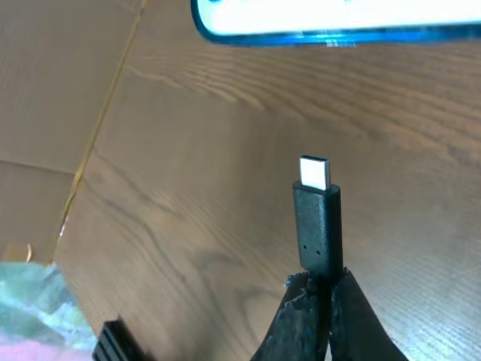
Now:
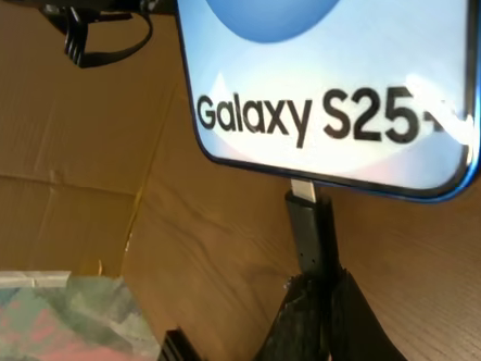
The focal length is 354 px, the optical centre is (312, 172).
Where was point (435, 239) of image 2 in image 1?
[397, 228]
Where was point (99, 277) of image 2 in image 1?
[27, 264]
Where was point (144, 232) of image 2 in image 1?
[83, 214]
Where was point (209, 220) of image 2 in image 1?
[157, 203]
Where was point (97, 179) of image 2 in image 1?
[28, 155]
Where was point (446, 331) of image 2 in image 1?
[404, 320]
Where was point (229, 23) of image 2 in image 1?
moved
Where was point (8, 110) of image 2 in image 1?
out of view
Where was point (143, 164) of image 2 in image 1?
[85, 141]
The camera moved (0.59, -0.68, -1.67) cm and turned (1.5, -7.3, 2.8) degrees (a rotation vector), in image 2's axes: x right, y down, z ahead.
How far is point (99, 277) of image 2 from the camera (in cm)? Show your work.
Same point in image 1: (27, 264)
Lens distortion: small
Corrected for the turn = (27, 264) rotated by (-1.5, 7.3, -2.8) degrees = (98, 277)
Shift in x = 98 − 99 = -1 px, too small to triangulate
Estimated depth ≈ 83.3 cm
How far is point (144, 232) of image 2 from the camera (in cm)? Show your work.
Same point in image 1: (83, 214)
Lens distortion: small
Corrected for the turn = (83, 214) rotated by (-1.5, 7.3, -2.8) degrees = (144, 230)
Shift in y = 230 − 232 = -2 px, too small to triangulate
Estimated depth ≈ 78.7 cm
